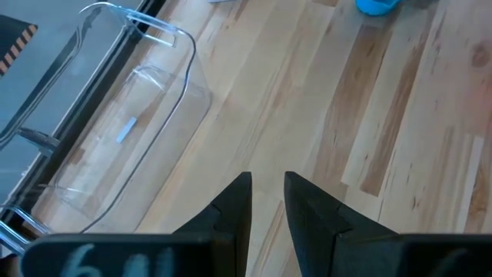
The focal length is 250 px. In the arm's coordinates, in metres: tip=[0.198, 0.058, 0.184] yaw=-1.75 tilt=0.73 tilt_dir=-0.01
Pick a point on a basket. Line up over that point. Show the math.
Basket: pixel (115, 135)
Spot straight below the gripper: (282, 217)
Error right in the picture ≈ -0.233 m
Error up in the picture ≈ 0.115 m
Picture right, in the arm's axes = (cos(yaw), sin(yaw)) = (cos(-1.75), sin(-1.75)) = (-0.178, -0.984)
Picture up, in the arm's axes = (-sin(yaw), cos(yaw)) = (0.984, -0.178)
Move = error right · picture right + error up · picture up = -0.233 · (-0.178, -0.984) + 0.115 · (0.984, -0.178) = (0.155, 0.209) m
Target = tip + move = (0.198, 0.058) + (0.155, 0.209) = (0.353, 0.267) m
Length of the move = √(0.155² + 0.209²) = 0.260 m
Lined up already (within 0.02 m)? 0.260 ≥ 0.02, so no
